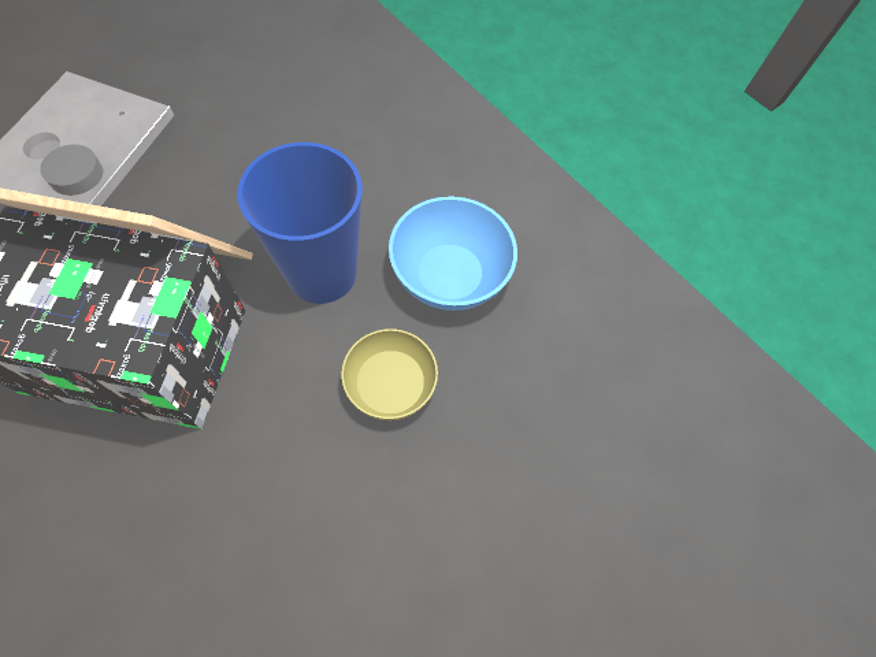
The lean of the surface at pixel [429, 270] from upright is 90°.
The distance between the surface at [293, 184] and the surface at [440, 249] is 12.8 centimetres.
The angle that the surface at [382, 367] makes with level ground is 0°.
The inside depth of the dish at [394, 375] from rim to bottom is 1.8 centimetres.
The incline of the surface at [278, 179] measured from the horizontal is 83°.
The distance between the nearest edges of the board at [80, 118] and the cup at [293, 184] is 16.6 centimetres.
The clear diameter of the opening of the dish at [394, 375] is 6.4 centimetres.
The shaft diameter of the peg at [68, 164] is 4.3 centimetres.
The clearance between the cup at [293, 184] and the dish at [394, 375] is 4.5 centimetres.
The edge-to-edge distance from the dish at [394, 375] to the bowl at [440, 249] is 2.5 centimetres.
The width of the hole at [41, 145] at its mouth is 3.0 centimetres.
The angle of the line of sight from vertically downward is 26°.
